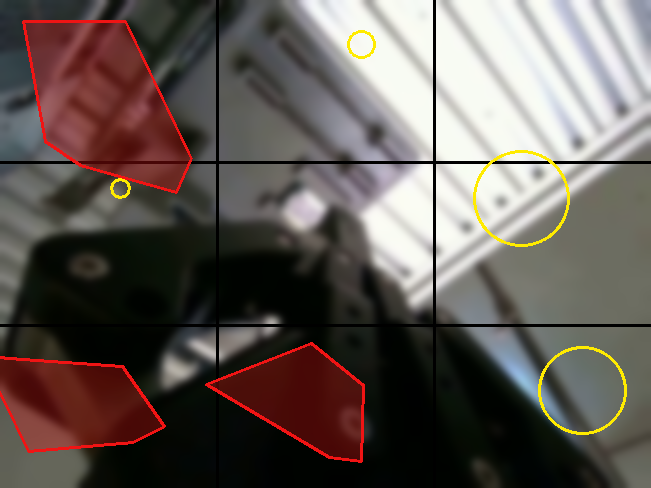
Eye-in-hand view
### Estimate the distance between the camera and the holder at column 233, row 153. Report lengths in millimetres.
~345 mm

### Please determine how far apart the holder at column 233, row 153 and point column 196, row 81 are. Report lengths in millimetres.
~62 mm

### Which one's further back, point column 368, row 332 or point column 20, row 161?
Point column 20, row 161

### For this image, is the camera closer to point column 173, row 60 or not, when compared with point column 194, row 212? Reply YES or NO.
YES

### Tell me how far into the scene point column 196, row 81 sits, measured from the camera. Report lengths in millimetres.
~314 mm

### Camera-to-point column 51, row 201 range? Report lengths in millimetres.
~241 mm

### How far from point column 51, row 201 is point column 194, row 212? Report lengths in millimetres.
~110 mm

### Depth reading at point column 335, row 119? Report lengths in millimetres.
~331 mm

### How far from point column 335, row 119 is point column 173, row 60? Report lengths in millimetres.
~135 mm

